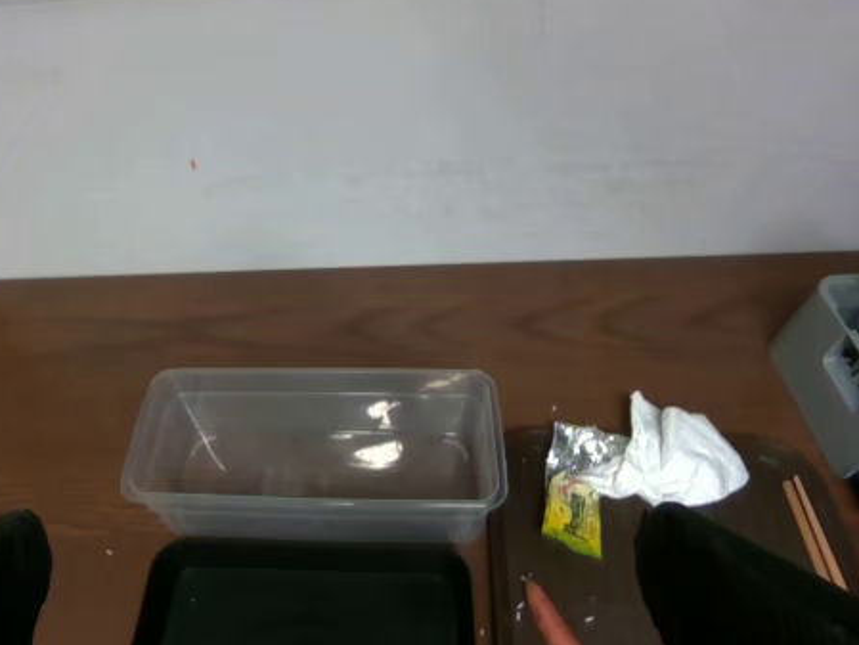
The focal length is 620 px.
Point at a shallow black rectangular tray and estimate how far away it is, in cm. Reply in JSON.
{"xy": [268, 601], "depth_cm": 53.9}
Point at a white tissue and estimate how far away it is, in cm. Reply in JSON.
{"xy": [680, 467], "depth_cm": 56.1}
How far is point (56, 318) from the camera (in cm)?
79.1
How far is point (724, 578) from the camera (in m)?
0.075
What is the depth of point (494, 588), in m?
0.530
